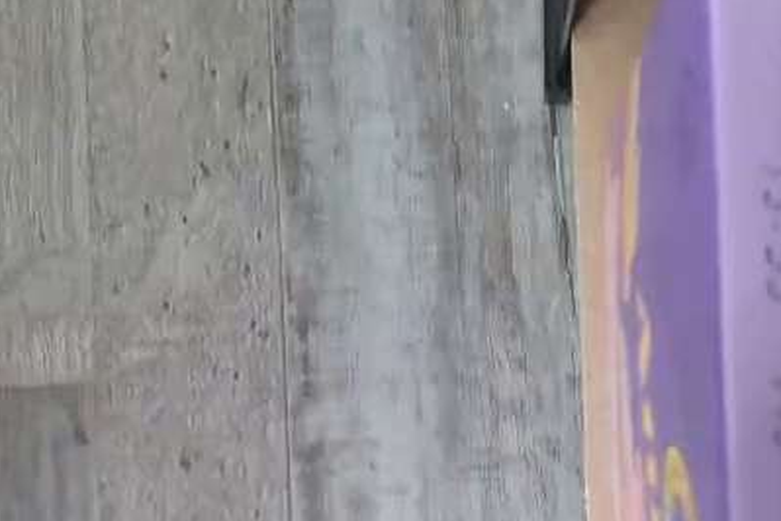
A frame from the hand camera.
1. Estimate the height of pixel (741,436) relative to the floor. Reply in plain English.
Pixel (741,436) is 0.273 m above the floor.
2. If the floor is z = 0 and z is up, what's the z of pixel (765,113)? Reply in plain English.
Relative to the floor, the height of pixel (765,113) is 0.275 m.
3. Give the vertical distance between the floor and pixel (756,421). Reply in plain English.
Pixel (756,421) is 0.274 m above the floor.
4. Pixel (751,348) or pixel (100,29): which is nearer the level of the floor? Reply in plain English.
Of pixel (751,348) and pixel (100,29), pixel (100,29) is lower.
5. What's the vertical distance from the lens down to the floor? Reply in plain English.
The lens's height over the floor is 0.372 m.
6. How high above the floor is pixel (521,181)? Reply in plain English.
Measured up from the floor, pixel (521,181) is at 0.000 m.
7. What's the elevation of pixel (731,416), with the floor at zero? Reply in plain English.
Relative to the floor, the height of pixel (731,416) is 0.273 m.
